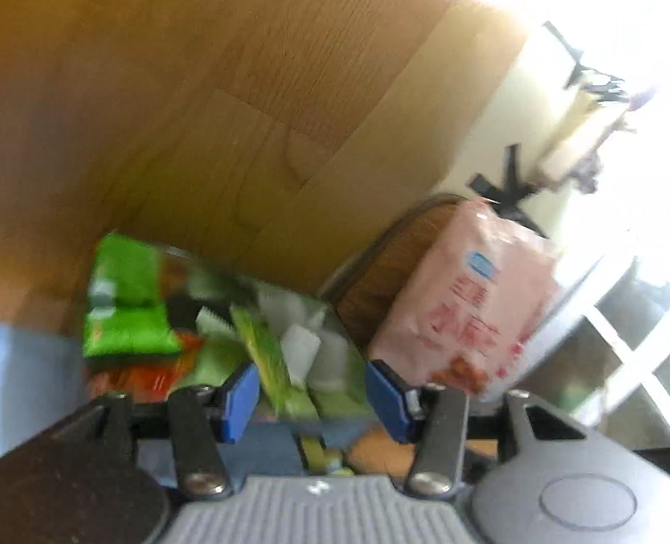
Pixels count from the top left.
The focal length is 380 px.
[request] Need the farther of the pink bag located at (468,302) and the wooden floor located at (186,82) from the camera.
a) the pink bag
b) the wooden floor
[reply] a
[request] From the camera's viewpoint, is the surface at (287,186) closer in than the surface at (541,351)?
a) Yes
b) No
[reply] a
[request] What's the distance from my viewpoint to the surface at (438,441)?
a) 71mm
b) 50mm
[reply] a
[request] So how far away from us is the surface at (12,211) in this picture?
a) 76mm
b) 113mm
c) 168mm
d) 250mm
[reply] c
